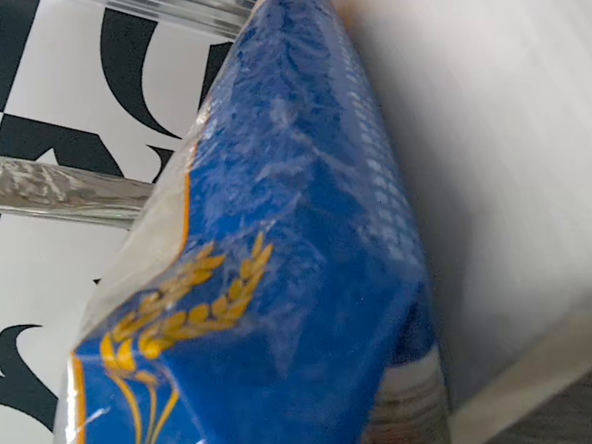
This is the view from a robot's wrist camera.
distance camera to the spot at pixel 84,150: 46.9 centimeters
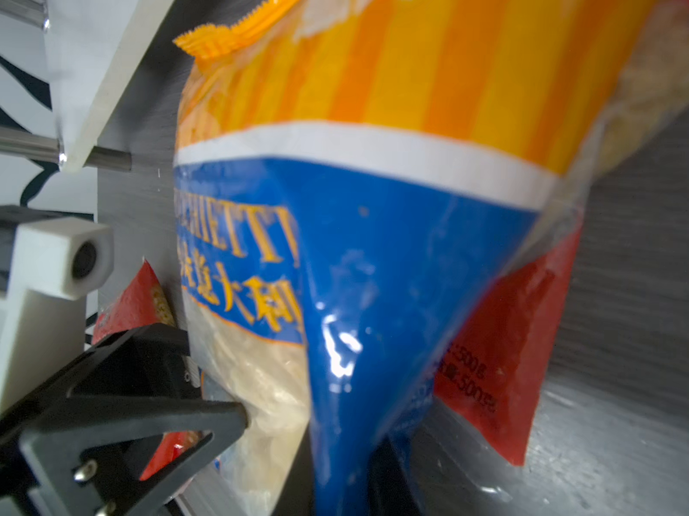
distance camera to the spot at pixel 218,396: 14.7 centimeters
